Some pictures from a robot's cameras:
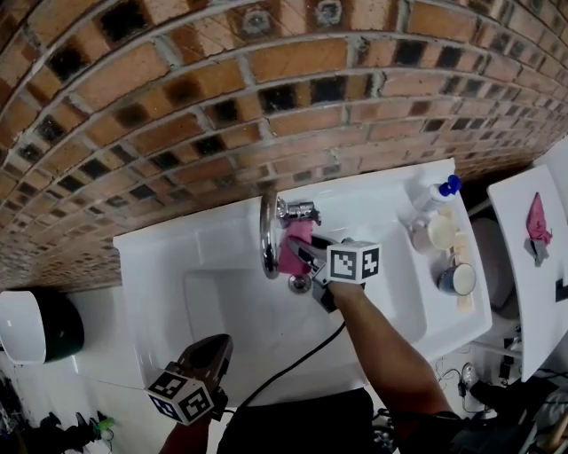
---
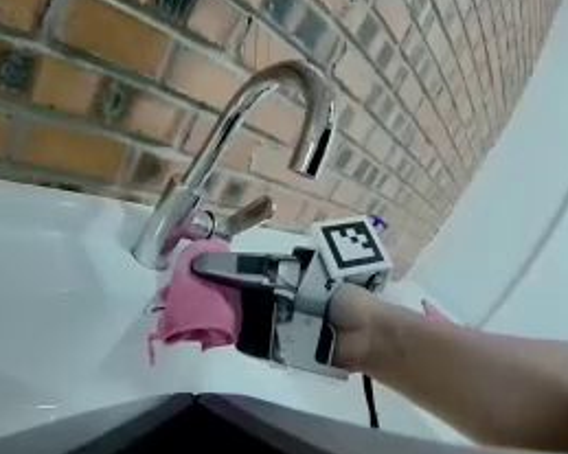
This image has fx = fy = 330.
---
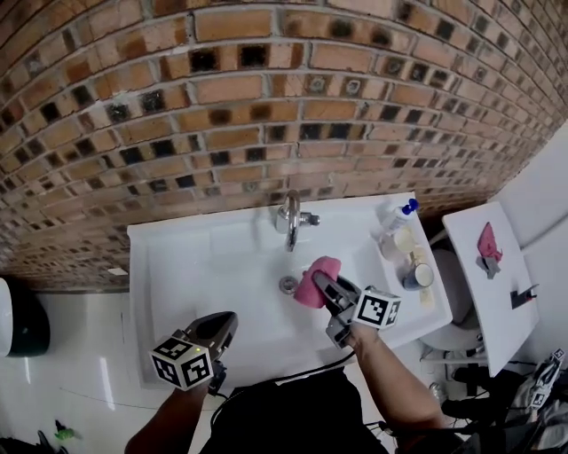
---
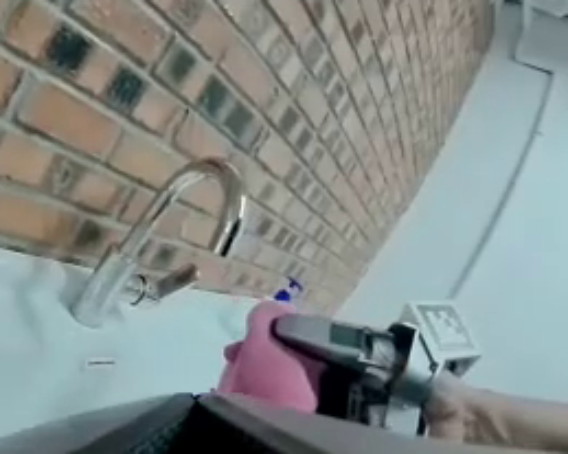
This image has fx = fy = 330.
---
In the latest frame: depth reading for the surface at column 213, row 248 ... 10.7 in
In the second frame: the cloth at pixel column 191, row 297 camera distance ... 12.2 in
